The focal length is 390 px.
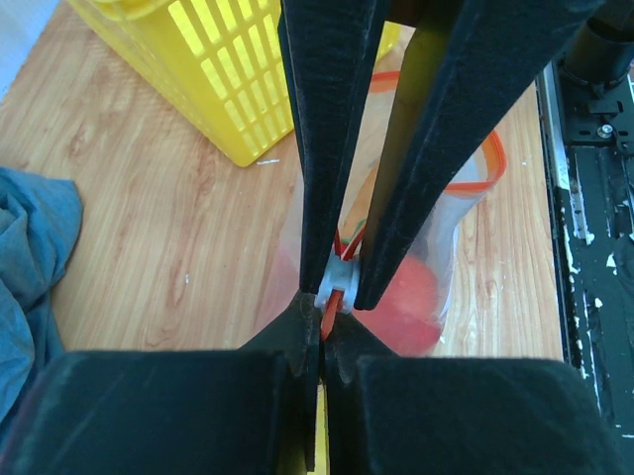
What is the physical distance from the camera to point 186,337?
36.7 cm

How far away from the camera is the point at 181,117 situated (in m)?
0.482

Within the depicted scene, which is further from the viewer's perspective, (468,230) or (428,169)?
(468,230)

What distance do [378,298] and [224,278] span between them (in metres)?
0.311

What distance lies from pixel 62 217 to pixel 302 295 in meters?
0.399

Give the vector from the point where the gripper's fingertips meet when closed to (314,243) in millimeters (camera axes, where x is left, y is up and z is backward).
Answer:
(1, 18, 62)

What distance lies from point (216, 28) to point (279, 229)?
193mm

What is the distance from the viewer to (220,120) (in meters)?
0.344

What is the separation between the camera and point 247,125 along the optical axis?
372 mm

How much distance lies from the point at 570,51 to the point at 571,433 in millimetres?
510

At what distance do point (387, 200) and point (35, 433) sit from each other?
0.064 m

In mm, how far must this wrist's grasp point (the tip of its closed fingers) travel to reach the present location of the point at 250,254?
255

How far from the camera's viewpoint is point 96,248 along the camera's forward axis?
1.374 ft

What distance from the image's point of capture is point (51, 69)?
0.550 m

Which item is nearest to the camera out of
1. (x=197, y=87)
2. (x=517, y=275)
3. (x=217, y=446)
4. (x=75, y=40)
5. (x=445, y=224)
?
(x=217, y=446)

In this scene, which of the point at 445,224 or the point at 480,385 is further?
the point at 445,224

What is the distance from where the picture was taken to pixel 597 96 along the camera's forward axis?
0.411 metres

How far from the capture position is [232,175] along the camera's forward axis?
1.431ft

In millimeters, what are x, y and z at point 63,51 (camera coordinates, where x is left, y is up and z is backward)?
(382, 279, -563)

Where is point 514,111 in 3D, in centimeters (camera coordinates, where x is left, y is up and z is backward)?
(-21.2, 14.4, -42.5)

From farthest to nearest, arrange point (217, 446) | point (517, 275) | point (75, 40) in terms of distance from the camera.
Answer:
point (75, 40)
point (517, 275)
point (217, 446)

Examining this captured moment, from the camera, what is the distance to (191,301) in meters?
0.381

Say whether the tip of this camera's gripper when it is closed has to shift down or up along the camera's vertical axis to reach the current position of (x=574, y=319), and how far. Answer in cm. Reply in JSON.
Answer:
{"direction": "down", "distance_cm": 4.9}

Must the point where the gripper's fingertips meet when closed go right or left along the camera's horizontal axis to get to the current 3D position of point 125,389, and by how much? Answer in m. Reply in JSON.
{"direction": "left", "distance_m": 0.016}

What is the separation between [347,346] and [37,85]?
2.165 ft

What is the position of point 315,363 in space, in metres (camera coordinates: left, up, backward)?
(0.002, -0.028, -0.087)
